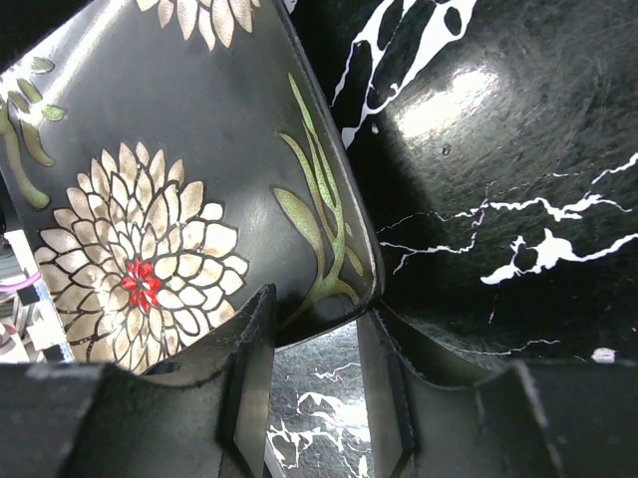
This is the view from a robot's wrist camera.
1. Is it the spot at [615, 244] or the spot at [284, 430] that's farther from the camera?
spot at [284, 430]
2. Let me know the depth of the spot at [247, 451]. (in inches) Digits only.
3.4
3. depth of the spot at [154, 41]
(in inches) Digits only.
6.6
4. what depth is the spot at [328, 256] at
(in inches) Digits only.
5.6
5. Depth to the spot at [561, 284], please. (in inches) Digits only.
4.1
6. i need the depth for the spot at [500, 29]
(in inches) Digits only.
3.8
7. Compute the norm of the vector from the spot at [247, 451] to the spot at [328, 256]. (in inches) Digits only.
2.8
